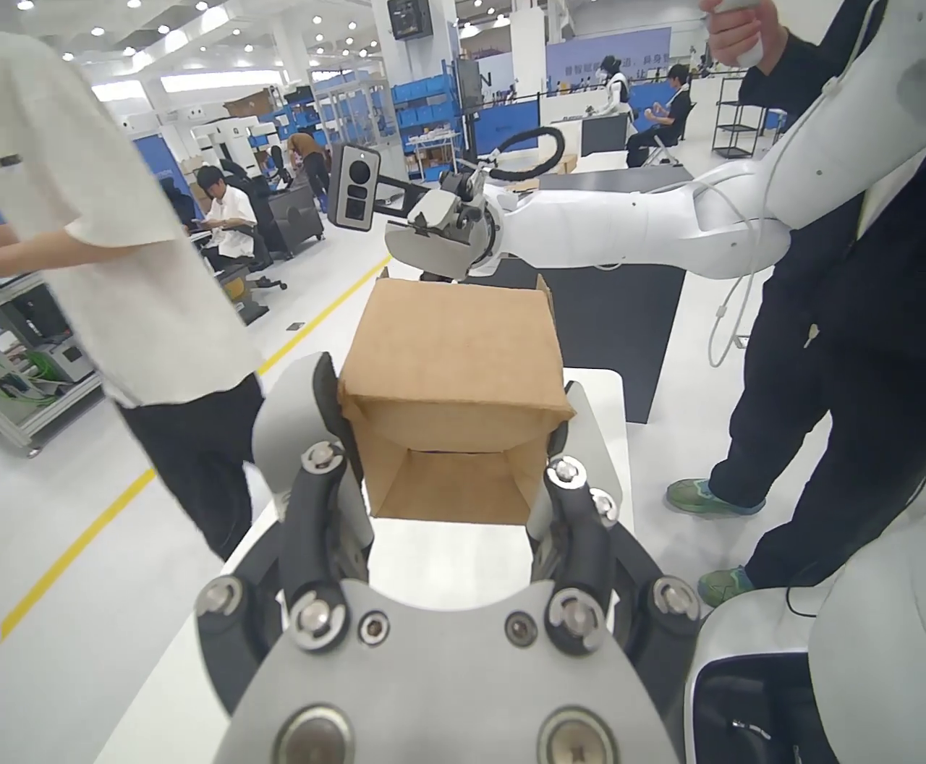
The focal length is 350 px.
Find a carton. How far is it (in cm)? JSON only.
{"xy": [451, 396], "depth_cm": 10.9}
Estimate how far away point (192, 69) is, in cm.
485.8
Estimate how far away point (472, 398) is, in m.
0.109
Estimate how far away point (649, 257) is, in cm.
38.5
